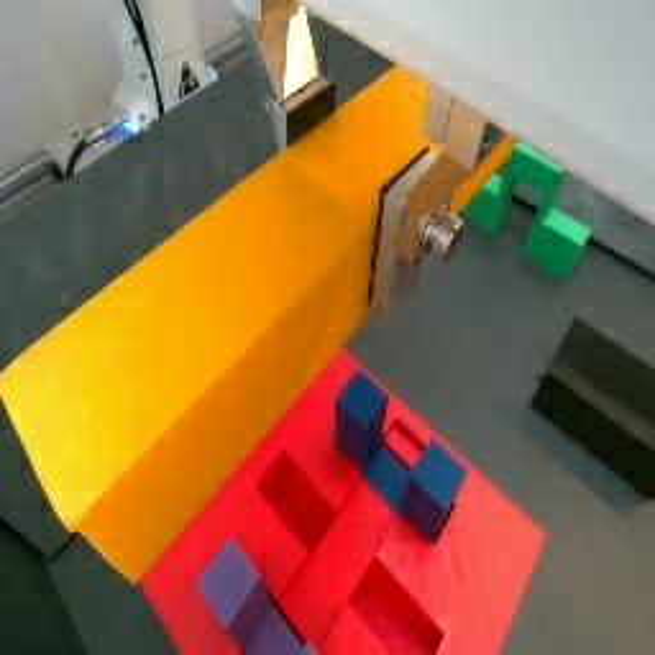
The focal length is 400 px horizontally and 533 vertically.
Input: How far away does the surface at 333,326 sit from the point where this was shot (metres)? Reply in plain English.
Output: Close to 0.136 meters.
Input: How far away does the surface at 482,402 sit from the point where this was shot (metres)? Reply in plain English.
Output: Close to 0.430 meters.
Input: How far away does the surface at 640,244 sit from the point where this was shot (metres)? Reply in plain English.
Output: Close to 0.505 meters.
